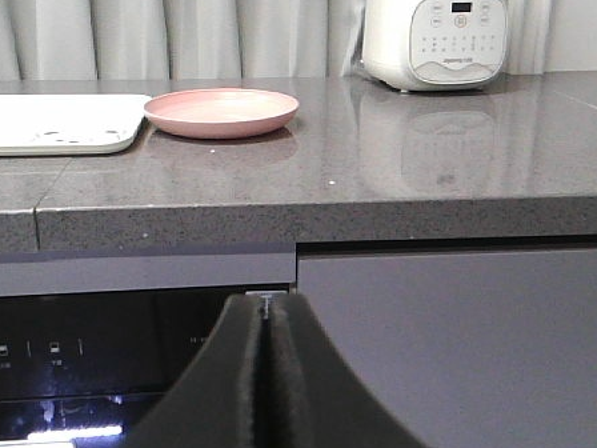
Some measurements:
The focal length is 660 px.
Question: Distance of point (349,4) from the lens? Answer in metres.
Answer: 1.153

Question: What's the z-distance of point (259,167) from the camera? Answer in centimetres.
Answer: 67.9

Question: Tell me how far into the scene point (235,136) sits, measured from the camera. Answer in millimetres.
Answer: 757

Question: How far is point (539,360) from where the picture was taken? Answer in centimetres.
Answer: 68.9

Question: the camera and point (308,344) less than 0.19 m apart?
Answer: Yes.

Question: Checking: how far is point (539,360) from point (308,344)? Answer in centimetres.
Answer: 64.9

